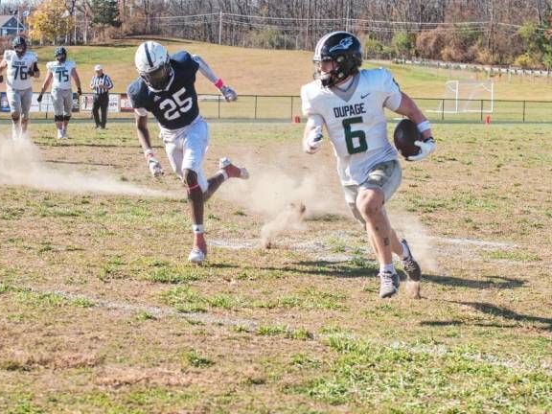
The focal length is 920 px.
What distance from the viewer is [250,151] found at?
20821 millimetres

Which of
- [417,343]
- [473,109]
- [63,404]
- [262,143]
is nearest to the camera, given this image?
[63,404]

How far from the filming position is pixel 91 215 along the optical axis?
11.3m

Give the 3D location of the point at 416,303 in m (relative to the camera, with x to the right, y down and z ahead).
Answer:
(1.09, 0.75, 7.14)

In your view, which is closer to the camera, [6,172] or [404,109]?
[404,109]

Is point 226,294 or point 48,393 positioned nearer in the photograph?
point 48,393

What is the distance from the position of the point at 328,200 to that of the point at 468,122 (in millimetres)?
32933

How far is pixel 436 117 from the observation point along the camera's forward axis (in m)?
52.2

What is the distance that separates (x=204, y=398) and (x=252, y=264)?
13.2 feet

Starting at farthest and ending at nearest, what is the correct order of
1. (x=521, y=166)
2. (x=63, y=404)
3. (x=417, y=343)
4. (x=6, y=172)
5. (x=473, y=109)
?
(x=473, y=109) → (x=521, y=166) → (x=6, y=172) → (x=417, y=343) → (x=63, y=404)

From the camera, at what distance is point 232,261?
8.76 meters

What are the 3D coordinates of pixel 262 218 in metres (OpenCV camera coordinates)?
(-0.17, 0.14, 11.50)

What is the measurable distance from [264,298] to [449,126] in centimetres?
3134

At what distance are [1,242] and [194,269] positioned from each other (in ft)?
7.27

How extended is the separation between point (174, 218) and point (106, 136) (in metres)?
14.7

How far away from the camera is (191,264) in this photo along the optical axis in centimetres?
842

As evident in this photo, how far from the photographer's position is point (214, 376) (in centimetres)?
500

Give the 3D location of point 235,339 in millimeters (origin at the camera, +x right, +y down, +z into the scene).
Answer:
(-259, 843, 5828)

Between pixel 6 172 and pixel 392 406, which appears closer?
pixel 392 406

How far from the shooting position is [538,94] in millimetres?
77291

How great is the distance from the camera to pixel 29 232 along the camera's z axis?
32.4ft

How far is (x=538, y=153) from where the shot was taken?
870 inches

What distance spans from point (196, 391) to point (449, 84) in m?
67.5
